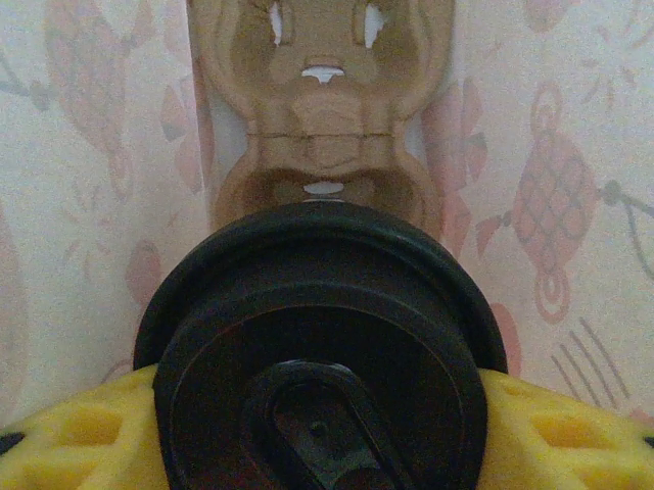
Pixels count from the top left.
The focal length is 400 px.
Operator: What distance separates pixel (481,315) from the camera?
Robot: 8.7 centimetres
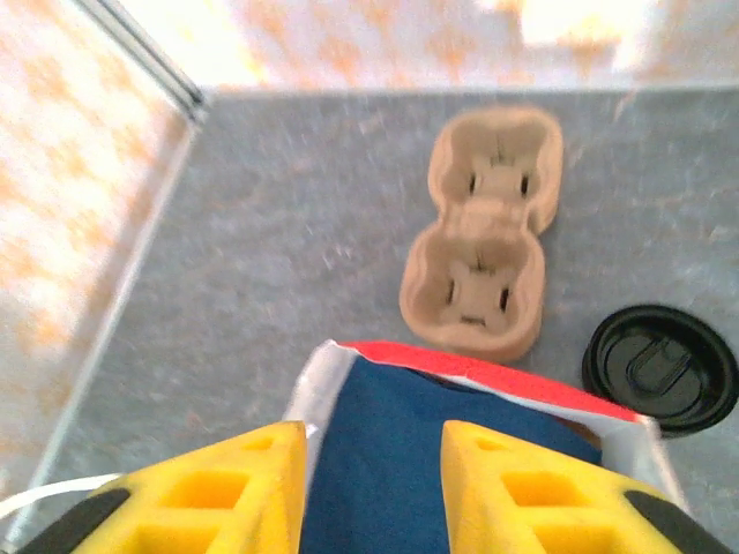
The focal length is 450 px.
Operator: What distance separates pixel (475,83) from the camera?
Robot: 52.8 centimetres
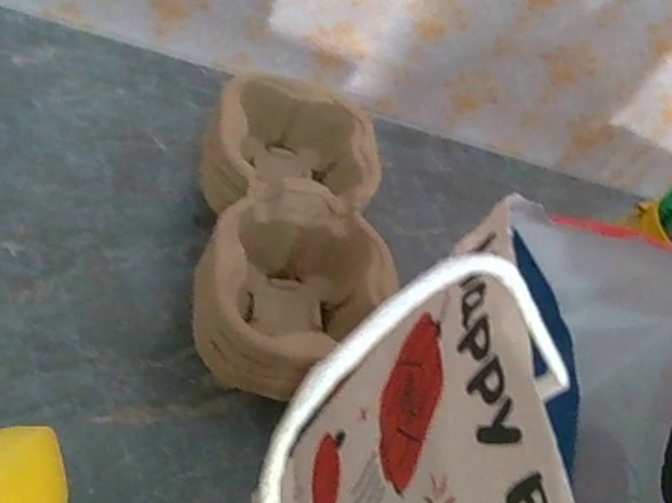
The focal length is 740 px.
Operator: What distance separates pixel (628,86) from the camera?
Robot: 69.6 centimetres
